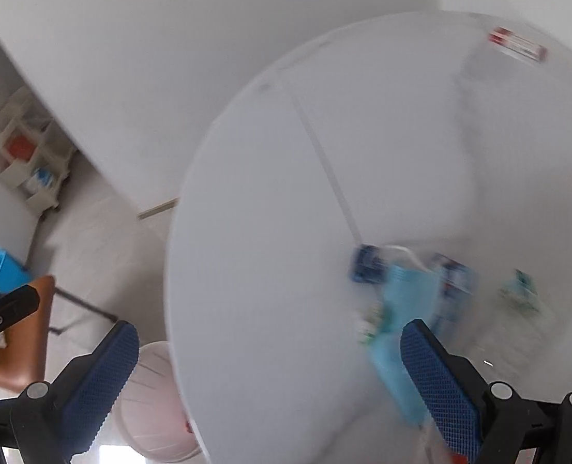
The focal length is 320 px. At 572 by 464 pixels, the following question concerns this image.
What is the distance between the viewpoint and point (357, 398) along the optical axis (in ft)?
0.882

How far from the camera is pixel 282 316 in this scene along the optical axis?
33.5 centimetres

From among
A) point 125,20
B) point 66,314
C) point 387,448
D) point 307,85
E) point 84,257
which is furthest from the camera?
point 84,257

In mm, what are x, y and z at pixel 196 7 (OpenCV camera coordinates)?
(-298, -770, 866)

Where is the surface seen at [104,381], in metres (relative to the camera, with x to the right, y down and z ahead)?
(-0.054, 0.045, 0.077)

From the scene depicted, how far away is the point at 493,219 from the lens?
33.1cm

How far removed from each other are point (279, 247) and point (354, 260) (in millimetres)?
92

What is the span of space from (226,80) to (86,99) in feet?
1.897

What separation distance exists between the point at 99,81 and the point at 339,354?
1.240 m

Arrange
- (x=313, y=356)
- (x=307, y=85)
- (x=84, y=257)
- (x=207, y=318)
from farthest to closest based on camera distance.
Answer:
1. (x=84, y=257)
2. (x=307, y=85)
3. (x=207, y=318)
4. (x=313, y=356)

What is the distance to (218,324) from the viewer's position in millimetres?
348

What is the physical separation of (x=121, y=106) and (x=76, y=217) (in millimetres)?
1148

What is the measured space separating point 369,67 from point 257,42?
0.657 metres

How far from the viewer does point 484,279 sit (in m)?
0.297

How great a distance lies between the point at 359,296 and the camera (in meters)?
0.326

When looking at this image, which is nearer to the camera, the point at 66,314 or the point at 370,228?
the point at 370,228

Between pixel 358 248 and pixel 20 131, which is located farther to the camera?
pixel 20 131

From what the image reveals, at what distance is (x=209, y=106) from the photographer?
3.972 ft

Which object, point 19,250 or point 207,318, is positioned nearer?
point 207,318

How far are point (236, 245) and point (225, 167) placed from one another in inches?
6.01

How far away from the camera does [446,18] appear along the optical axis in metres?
0.656

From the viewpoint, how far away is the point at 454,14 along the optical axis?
66.6 centimetres

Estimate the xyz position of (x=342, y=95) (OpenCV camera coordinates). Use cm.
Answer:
(10.1, -24.3, 52.8)
